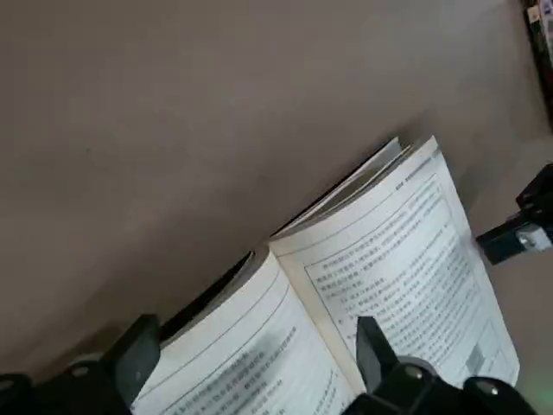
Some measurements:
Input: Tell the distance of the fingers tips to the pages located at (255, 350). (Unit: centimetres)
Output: about 1.8 cm
